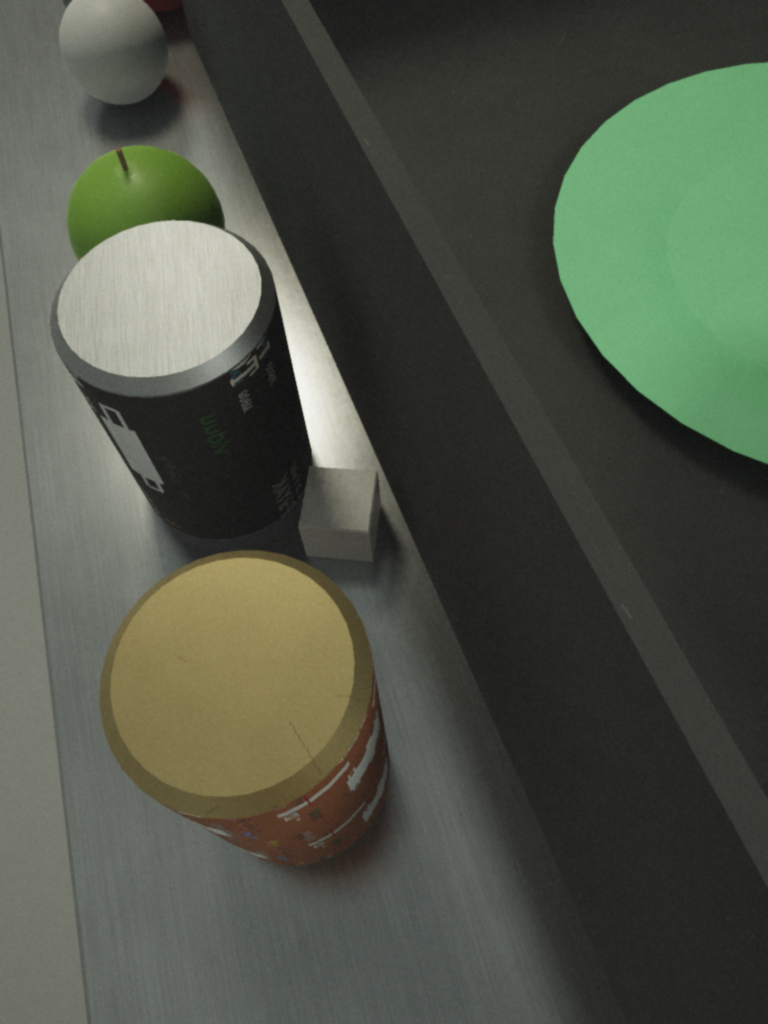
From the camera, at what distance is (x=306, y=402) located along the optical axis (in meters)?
0.382

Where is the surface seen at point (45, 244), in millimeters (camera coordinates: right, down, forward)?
(-176, -139, 436)

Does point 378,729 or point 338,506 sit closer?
point 378,729

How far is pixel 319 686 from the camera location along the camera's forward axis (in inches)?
7.69

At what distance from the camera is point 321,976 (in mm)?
275

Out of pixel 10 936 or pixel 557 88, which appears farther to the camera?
pixel 10 936

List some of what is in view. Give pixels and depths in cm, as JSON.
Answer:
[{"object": "bulb", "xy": [114, 48], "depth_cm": 44.1}, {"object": "can", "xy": [189, 374], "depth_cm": 25.6}]

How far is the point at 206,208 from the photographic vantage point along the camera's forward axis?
1.232 ft

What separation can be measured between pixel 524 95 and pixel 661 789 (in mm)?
424

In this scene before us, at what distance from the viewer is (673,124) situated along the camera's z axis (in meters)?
0.436

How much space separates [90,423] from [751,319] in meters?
0.307

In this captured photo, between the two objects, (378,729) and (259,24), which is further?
(259,24)

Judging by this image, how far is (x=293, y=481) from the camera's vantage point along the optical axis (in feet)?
1.113

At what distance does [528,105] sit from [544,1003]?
17.05 inches

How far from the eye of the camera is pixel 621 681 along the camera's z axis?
0.526 feet

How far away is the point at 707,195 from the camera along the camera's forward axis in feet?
1.386

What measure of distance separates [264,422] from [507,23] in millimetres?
353

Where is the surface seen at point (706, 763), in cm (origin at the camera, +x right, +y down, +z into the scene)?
(5.3, 4.1, 13.7)
